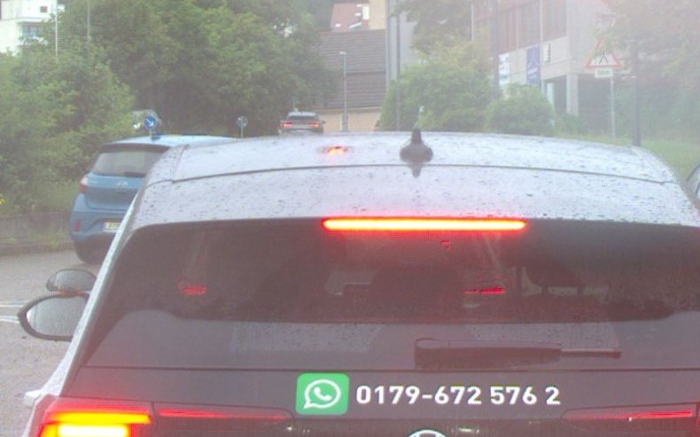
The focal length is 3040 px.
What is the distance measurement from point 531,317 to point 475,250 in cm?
25

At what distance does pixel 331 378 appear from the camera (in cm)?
575

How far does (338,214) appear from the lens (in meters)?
5.80

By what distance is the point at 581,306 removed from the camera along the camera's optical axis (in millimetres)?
5817

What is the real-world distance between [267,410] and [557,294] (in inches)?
23.5

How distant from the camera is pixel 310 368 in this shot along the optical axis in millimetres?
5794

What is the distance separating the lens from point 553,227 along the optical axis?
5758 mm

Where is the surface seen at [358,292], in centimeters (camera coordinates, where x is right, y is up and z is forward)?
(2, -14, 582)

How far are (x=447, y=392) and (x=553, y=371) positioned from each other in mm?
214

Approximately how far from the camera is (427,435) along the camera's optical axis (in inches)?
230

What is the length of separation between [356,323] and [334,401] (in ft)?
0.55

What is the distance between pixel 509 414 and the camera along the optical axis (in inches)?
227

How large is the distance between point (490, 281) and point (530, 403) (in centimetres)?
25

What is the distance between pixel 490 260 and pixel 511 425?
0.32 m

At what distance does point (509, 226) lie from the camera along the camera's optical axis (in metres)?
5.78

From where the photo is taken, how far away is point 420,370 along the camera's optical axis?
5.77 meters

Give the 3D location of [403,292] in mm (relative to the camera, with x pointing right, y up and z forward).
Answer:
(103, -142, 5835)

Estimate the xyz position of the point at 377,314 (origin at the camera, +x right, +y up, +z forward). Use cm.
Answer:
(5, -18, 581)
